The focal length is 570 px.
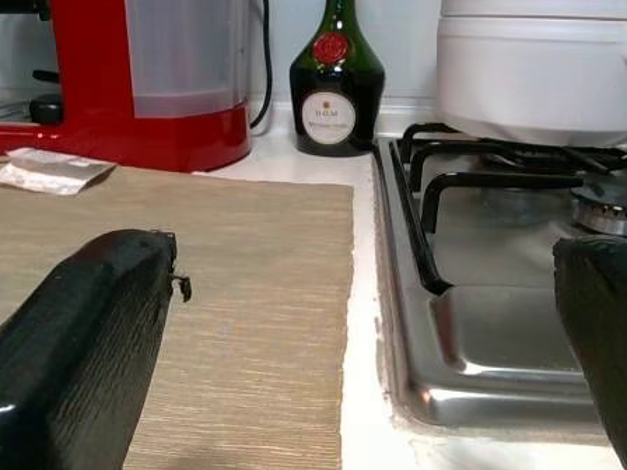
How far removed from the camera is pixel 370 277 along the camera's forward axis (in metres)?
0.31

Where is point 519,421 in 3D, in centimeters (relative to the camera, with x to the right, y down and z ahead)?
(7.0, 6.3, 19.6)

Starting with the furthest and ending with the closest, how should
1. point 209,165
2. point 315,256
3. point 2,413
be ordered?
point 209,165, point 315,256, point 2,413

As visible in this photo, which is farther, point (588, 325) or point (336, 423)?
point (336, 423)

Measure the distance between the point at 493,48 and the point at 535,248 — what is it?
188mm

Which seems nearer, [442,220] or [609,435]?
[609,435]

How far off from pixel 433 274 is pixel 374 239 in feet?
0.28

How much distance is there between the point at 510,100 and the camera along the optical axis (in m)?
0.42

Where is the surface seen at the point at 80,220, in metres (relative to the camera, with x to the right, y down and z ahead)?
(-0.155, -0.010, 0.382)

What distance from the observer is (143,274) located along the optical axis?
85mm

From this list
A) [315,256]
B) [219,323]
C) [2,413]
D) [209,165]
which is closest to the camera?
[2,413]

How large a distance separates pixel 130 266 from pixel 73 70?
1.480 ft

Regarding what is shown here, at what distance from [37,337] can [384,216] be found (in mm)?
338

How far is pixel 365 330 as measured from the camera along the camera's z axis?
258mm

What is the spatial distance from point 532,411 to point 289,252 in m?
0.18

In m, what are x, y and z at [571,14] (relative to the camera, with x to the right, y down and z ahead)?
(0.185, -0.158, 0.391)

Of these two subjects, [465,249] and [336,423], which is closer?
[336,423]

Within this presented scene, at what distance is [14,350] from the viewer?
0.206 feet

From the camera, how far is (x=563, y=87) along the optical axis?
0.41m

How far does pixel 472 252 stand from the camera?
1.025 ft

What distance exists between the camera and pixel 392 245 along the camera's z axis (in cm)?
33.2

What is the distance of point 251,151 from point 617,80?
13.73 inches

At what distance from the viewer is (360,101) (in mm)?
564
